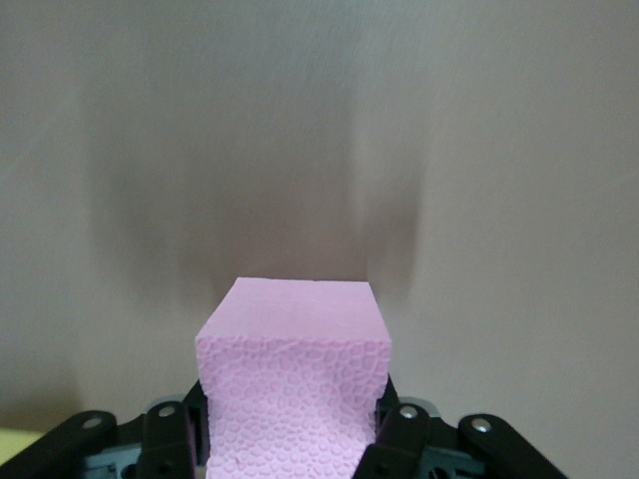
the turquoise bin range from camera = not found
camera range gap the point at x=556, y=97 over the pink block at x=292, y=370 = 4.9 cm
